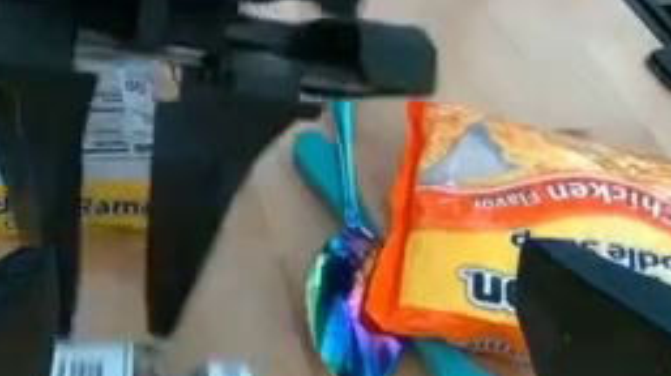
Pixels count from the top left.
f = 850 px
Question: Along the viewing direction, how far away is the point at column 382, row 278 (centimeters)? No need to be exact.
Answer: Roughly 29 cm.

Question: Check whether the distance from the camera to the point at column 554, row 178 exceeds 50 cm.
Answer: No.

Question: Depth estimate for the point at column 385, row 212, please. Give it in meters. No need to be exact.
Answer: Approximately 0.34 m.

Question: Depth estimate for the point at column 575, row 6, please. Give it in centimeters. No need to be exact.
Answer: That's 47 cm.

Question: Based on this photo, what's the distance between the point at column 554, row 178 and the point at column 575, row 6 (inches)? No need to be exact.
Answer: Somewhere around 7 in.

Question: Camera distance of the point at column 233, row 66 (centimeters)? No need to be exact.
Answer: Its depth is about 22 cm.

